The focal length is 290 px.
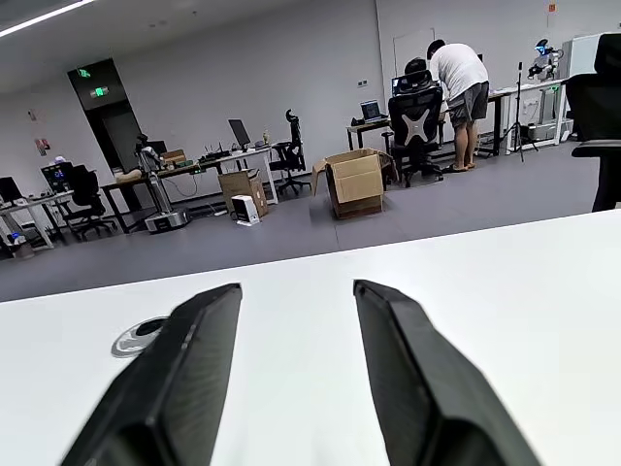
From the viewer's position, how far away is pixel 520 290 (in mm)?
279

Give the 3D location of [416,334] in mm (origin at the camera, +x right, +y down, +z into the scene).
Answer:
(24, 18, 65)

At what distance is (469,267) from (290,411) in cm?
24.8

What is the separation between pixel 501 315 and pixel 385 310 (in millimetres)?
236

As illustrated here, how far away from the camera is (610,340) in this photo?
206 mm

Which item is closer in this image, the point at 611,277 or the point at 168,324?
the point at 168,324

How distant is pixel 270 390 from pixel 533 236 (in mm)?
361

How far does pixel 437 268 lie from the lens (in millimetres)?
342

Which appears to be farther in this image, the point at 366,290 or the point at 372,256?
the point at 372,256

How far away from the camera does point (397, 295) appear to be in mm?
78

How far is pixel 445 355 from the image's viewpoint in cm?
6.1

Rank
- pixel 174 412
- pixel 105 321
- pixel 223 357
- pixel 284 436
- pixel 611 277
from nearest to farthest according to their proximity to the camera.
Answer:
1. pixel 174 412
2. pixel 223 357
3. pixel 284 436
4. pixel 611 277
5. pixel 105 321

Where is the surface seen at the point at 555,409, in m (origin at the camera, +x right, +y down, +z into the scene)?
(0.146, 0.092, 0.172)

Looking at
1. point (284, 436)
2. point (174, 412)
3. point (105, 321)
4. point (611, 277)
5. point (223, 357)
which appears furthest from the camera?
point (105, 321)

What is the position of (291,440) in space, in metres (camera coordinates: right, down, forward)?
(-0.011, 0.121, 0.190)

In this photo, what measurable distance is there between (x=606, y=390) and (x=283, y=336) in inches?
9.20

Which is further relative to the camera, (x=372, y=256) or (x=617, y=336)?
(x=372, y=256)

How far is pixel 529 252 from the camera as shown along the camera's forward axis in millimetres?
333

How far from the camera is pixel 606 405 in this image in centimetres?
16.5

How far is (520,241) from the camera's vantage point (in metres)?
0.360

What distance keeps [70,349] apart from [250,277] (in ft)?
0.733

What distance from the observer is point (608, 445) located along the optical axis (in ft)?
0.485

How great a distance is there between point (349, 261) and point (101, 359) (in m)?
0.307
